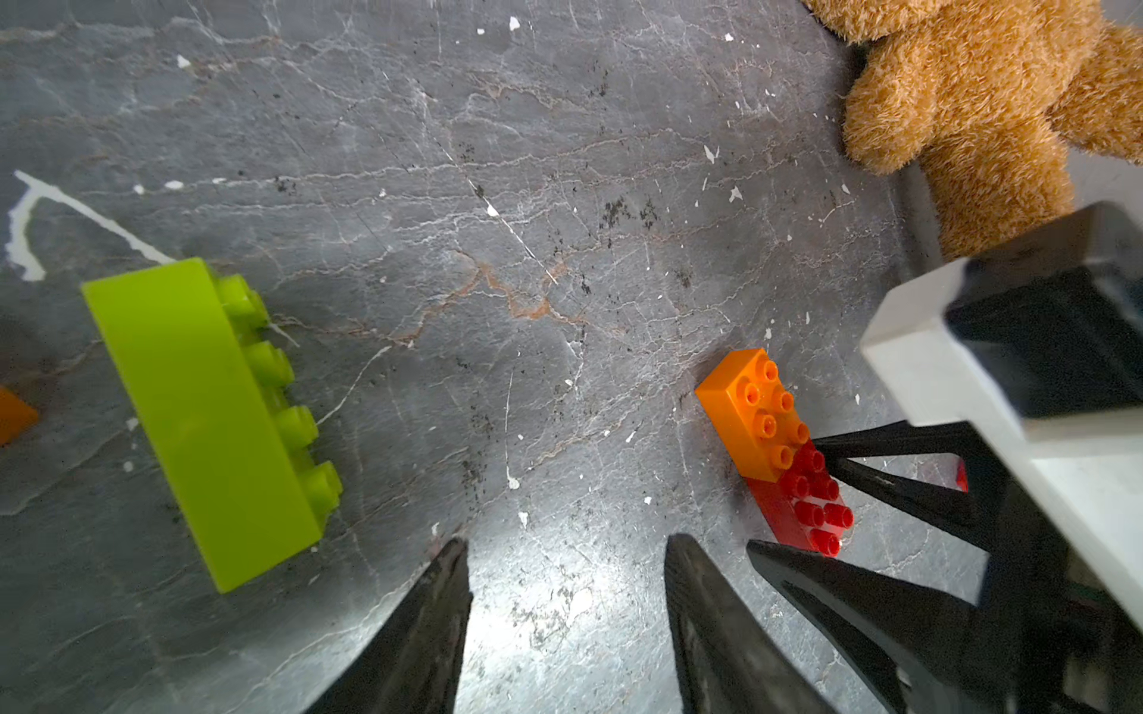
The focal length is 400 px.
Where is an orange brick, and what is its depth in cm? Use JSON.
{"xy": [748, 403], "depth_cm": 17.3}
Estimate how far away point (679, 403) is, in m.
0.185
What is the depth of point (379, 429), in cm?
12.6
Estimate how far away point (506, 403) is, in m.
0.146
